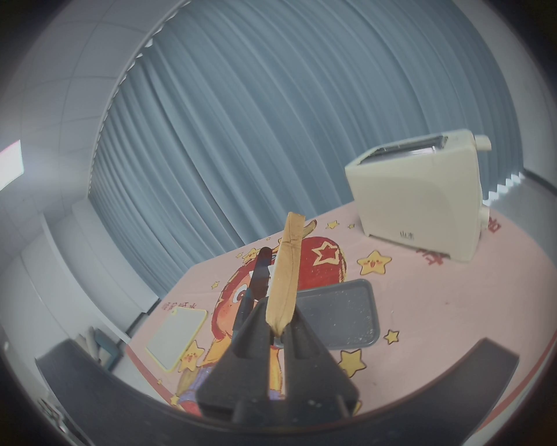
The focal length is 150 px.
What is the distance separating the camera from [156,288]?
93.46 inches

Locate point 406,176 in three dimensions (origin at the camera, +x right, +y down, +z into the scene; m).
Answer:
(0.173, -0.063, 0.161)

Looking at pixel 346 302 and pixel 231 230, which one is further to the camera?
pixel 231 230

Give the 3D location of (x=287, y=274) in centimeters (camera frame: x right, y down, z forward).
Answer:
(0.4, 2.8, 7.9)

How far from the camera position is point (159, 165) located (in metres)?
1.10

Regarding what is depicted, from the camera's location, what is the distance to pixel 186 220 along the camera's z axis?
132.9 centimetres

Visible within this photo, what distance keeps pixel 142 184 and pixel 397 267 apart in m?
1.99

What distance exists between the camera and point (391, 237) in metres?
0.24

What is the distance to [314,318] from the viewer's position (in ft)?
0.68

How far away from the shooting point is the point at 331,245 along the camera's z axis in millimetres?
352

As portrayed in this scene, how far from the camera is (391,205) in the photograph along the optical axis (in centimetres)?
20.6

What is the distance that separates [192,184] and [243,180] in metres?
0.45

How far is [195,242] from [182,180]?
654 millimetres

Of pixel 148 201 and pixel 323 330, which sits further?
pixel 148 201

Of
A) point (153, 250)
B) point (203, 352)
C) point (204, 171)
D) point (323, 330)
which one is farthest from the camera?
point (153, 250)

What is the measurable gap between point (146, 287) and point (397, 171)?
13.339 feet

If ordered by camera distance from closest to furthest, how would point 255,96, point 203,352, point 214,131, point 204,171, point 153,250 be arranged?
point 203,352 → point 255,96 → point 214,131 → point 204,171 → point 153,250

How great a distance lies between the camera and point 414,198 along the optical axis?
6.51 inches

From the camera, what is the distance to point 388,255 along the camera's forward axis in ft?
0.76

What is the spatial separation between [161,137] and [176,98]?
35.1cm

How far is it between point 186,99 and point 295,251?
1.35m

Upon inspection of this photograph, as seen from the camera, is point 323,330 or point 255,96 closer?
point 323,330

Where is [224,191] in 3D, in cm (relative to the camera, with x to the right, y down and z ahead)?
(-41.5, -24.1, 109.7)
